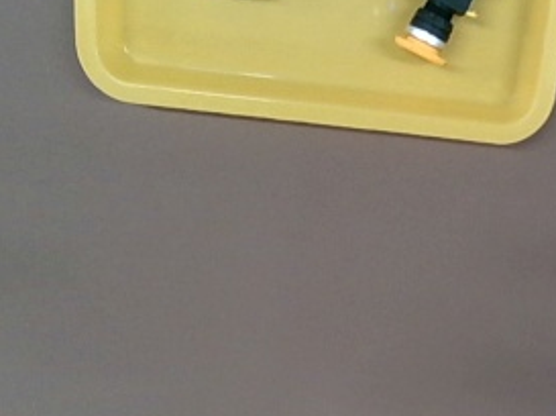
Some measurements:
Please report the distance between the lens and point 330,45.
59.0 cm

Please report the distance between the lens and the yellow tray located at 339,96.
59.1 cm

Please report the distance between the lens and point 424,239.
61.0 cm

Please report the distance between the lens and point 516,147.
58.2 cm

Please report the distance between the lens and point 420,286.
62.0 cm

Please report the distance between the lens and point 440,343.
62.9 cm

